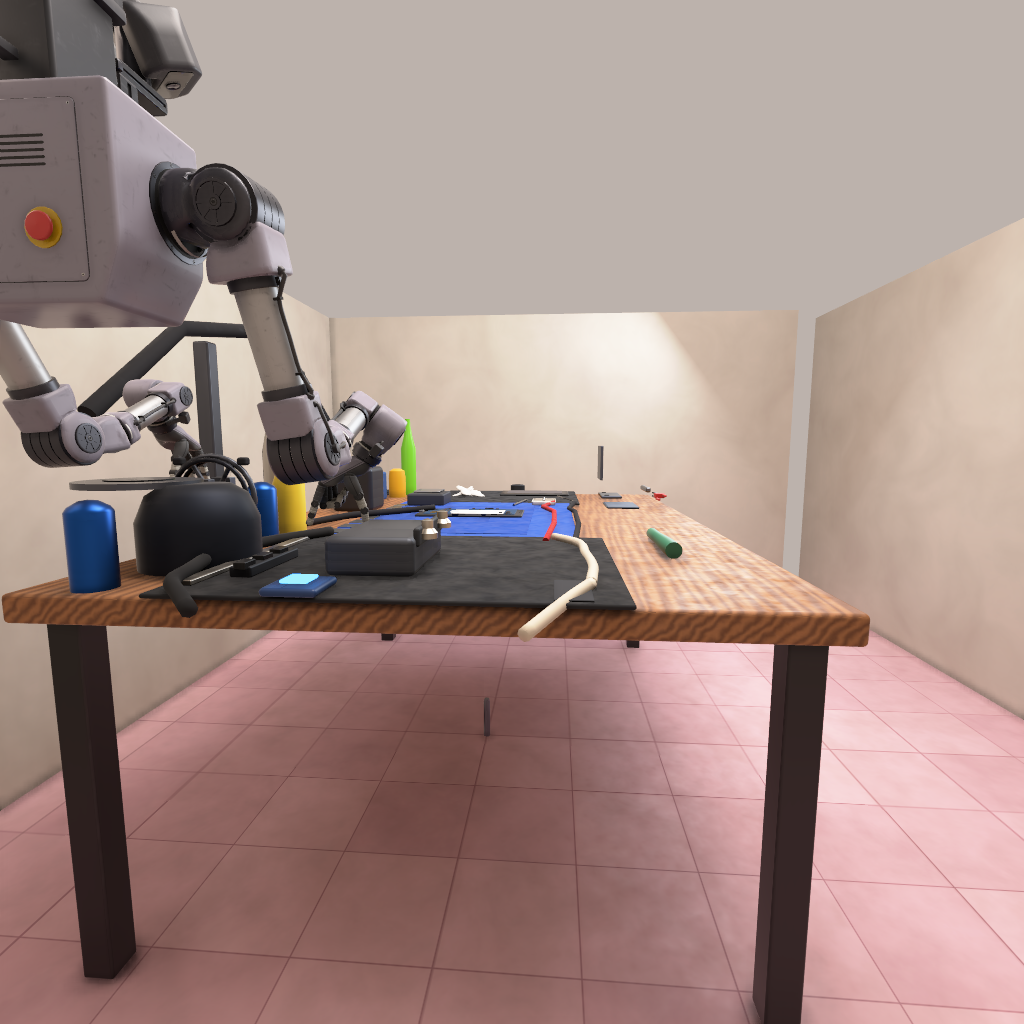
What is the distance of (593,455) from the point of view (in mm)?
3557

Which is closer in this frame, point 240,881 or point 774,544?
point 240,881

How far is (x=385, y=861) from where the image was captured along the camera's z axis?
129.8 centimetres

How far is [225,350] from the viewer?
8.076 feet

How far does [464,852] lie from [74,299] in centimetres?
133.6

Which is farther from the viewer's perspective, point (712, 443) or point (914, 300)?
point (712, 443)

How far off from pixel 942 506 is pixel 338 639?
9.393 ft

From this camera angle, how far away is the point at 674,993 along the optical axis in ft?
3.238

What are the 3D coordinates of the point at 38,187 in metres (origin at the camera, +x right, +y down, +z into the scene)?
(-0.567, -0.388, 0.656)

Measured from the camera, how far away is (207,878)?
1247 mm

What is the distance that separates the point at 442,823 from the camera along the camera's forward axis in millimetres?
1429

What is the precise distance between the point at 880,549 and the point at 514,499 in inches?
78.49

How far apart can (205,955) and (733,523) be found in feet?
10.818

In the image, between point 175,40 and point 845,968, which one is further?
point 845,968

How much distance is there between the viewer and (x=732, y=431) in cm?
347.2

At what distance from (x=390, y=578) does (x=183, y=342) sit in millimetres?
1836

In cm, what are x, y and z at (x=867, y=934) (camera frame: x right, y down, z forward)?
(71.8, 85.3, 110.6)

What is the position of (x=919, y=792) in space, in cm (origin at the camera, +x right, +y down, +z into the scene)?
(115.9, 79.8, 155.8)

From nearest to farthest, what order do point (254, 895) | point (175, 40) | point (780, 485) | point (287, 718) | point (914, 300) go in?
point (175, 40) < point (254, 895) < point (287, 718) < point (914, 300) < point (780, 485)

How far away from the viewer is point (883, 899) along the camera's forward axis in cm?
119.1

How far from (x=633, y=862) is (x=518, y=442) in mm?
2635

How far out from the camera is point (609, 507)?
2.067 m

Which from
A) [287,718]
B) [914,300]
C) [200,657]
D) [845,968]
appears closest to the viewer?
[845,968]
